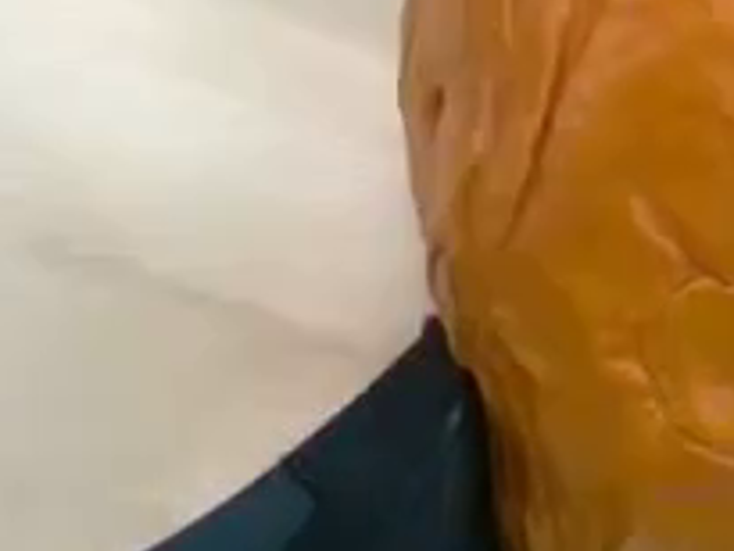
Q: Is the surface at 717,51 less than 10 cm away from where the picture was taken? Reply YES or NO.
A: YES
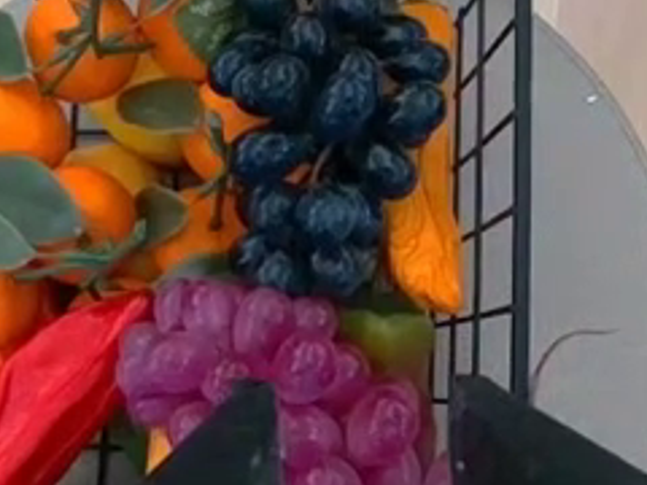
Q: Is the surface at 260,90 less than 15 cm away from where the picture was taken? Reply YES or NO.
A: NO
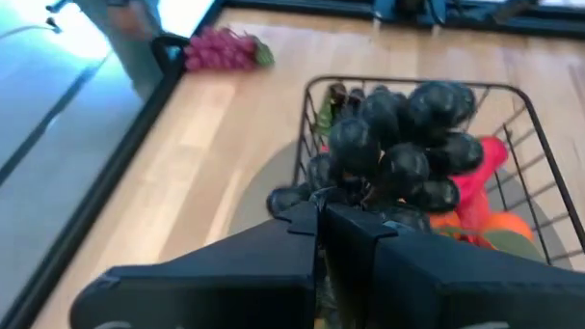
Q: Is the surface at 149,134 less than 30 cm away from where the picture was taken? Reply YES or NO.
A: NO
